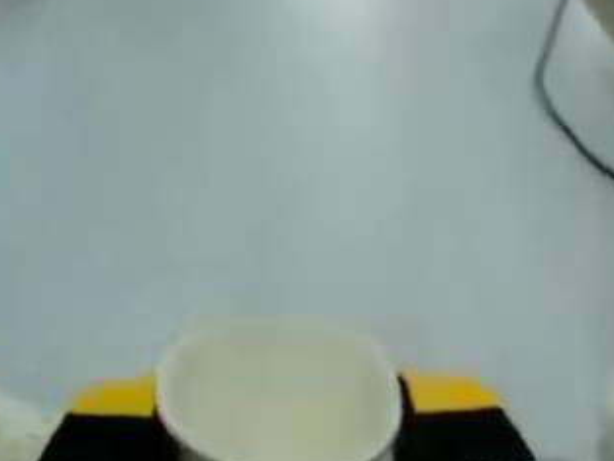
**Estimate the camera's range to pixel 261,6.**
316 mm.

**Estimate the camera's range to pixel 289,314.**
190 mm.

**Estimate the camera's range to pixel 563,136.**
241 mm.

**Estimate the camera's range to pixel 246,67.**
275 mm.

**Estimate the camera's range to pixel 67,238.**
212 mm.

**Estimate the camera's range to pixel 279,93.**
262 mm.

